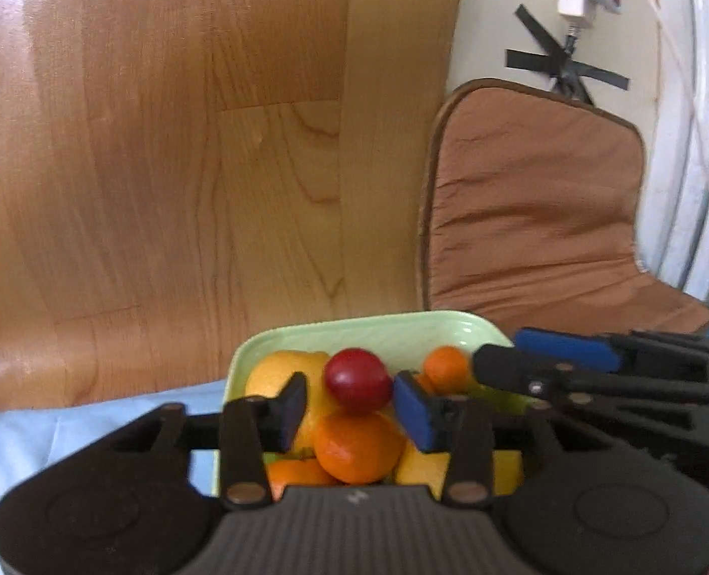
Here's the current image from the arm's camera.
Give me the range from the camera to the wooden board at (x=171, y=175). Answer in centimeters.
23.0 centimeters
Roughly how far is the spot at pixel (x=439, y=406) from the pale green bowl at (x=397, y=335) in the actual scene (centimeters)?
14.3 centimeters
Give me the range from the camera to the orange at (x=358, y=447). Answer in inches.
5.7 inches
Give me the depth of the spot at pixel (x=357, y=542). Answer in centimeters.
4.7 centimeters
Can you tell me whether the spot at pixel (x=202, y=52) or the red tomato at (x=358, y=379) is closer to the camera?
the red tomato at (x=358, y=379)
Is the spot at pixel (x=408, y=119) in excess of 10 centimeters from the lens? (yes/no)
yes
